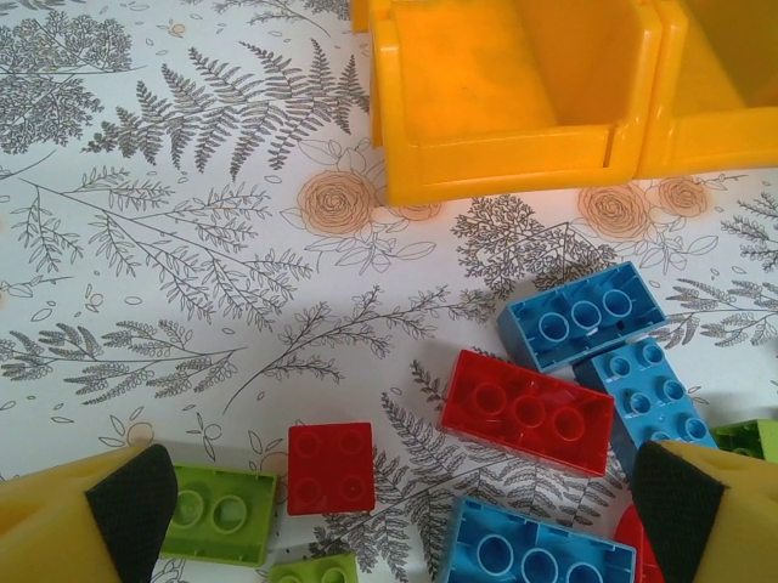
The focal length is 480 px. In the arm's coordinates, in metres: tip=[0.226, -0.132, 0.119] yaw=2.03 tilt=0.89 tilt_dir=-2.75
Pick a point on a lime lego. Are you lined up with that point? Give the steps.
Lime lego: at (219, 515)
Spot straight below the gripper: (381, 487)
Gap right in the picture ≈ -0.060 m
Gap up in the picture ≈ -0.008 m
Picture right, in the arm's axes = (cos(yaw), sin(yaw)) = (cos(2.03), sin(2.03)) = (-0.443, 0.896)
Picture up, in the arm's axes = (-sin(yaw), cos(yaw)) = (-0.896, -0.443)
Move = gap right × picture right + gap up × picture up = -0.060 × (-0.443, 0.896) + (-0.008) × (-0.896, -0.443) = (0.034, -0.050) m
Goal = tip + move = (0.226, -0.132) + (0.034, -0.050) = (0.260, -0.182) m
Distance to move = √(0.034² + (-0.050)²) = 0.060 m
Lined up (within 0.02 m)? 0.060 ≥ 0.02, so no
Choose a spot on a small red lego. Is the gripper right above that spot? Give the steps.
Small red lego: at (328, 468)
Spot straight below the gripper: (381, 487)
Gap right in the picture ≈ -0.019 m
Gap up in the picture ≈ 0.007 m
Picture right, in the arm's axes = (cos(yaw), sin(yaw)) = (cos(2.03), sin(2.03)) = (-0.443, 0.896)
Picture up, in the arm's axes = (-sin(yaw), cos(yaw)) = (-0.896, -0.443)
Move = gap right × picture right + gap up × picture up = -0.019 × (-0.443, 0.896) + 0.007 × (-0.896, -0.443) = (0.002, -0.020) m
Goal = tip + move = (0.226, -0.132) + (0.002, -0.020) = (0.228, -0.152) m
Distance to move = √(0.002² + (-0.020)²) = 0.02010 m
Lined up (within 0.02 m)? 0.02010 ≥ 0.02, so no
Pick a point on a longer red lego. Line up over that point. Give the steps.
Longer red lego: at (529, 412)
Spot straight below the gripper: (381, 487)
Gap right in the picture ≈ 0.058 m
Gap up in the picture ≈ 0.028 m
Picture right, in the arm's axes = (cos(yaw), sin(yaw)) = (cos(2.03), sin(2.03)) = (-0.443, 0.896)
Picture up, in the arm's axes = (-sin(yaw), cos(yaw)) = (-0.896, -0.443)
Move = gap right × picture right + gap up × picture up = 0.058 × (-0.443, 0.896) + 0.028 × (-0.896, -0.443) = (-0.051, 0.040) m
Goal = tip + move = (0.226, -0.132) + (-0.051, 0.040) = (0.175, -0.092) m
Distance to move = √((-0.051)² + 0.040²) = 0.065 m
Lined up before the move (within 0.02 m)? 0.065 ≥ 0.02, so no
